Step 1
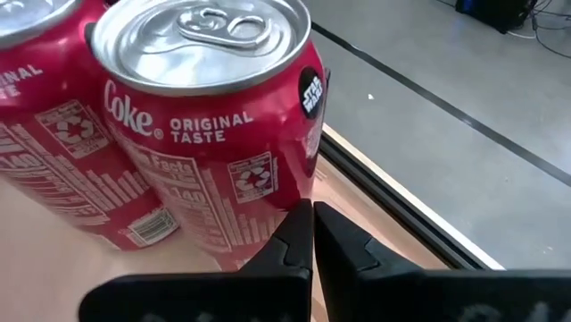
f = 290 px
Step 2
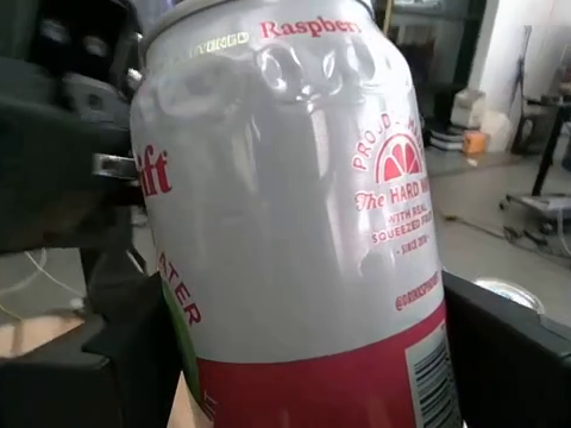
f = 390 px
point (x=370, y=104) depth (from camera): 0.07 m
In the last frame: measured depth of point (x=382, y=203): 0.07 m
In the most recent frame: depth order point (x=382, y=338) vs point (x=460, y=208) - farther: Point (x=460, y=208)
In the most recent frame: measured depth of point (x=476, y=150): 4.62 m
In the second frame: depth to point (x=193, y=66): 0.07 m
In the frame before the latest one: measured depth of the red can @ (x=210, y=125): 0.07 m
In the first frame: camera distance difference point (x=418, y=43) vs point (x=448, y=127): 0.49 m
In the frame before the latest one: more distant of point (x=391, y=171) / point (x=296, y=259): Point (x=391, y=171)
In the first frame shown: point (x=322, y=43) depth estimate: 2.07 m
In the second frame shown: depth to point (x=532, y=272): 2.60 m
